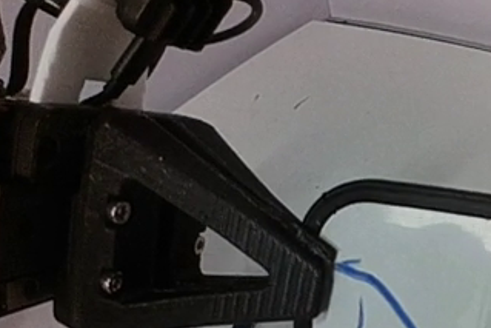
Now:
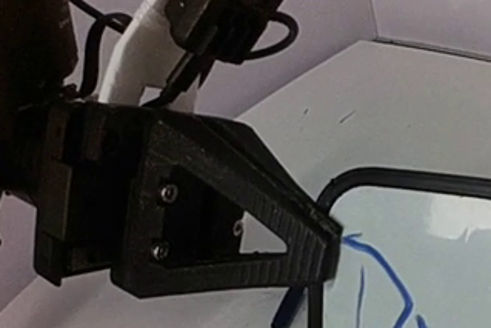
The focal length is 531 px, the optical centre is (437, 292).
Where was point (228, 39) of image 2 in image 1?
[187, 20]
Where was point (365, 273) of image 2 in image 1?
[364, 305]
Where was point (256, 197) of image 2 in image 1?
[228, 217]
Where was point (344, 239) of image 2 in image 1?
[338, 265]
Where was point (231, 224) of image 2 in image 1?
[192, 241]
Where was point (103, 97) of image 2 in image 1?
[36, 95]
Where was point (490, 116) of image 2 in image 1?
[453, 102]
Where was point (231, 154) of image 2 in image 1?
[192, 165]
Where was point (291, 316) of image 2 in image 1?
[251, 326]
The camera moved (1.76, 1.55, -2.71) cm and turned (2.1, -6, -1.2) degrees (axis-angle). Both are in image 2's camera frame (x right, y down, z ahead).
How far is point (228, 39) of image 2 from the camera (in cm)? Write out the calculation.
Same point in image 1: (187, 20)
Lens distortion: too large to triangulate
Depth ≈ 17.4 cm
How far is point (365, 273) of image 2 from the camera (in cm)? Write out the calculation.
Same point in image 1: (364, 305)
Lens distortion: small
Without the rotation = (364, 305) rotated by (-2.1, 6, 1.2) degrees = (420, 323)
Shift in x = 420 - 365 = 55 px
Pixels from centre = 420 - 437 = -17 px
Depth = (focal length · move right - pixels from centre · move ahead) / shift = (531 · 1.76 - (-17) · (-2.71)) / 55 = (934.56 - 46.07) / 55 = 888.49 / 55 = 16.2 cm
